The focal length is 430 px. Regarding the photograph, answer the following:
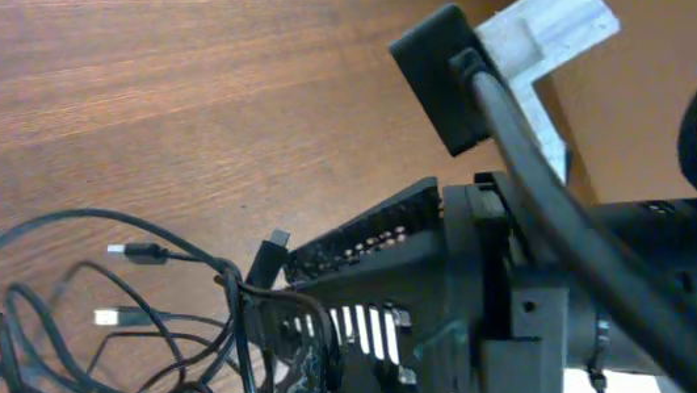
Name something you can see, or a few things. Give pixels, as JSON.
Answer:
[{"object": "cables", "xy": [117, 331]}]

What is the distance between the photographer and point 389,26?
24.67 inches

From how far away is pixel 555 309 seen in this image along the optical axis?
4.26 inches

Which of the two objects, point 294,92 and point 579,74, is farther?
point 579,74

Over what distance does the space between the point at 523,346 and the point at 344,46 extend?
0.52 meters

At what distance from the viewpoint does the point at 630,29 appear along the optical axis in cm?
71.0

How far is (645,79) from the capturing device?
71.5 centimetres

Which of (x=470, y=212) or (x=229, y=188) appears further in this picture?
(x=229, y=188)

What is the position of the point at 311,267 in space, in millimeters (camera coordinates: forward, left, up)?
(190, 17, -32)

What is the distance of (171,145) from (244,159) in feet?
0.25

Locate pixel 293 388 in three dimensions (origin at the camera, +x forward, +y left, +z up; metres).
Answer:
(0.069, 0.009, -0.032)

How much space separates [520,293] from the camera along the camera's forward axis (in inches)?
4.25

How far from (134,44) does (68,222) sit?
0.19m

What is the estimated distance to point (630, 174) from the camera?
2.519 feet

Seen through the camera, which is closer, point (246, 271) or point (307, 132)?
point (246, 271)

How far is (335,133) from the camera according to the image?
0.53m

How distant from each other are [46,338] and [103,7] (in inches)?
12.17

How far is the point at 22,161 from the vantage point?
0.35 m
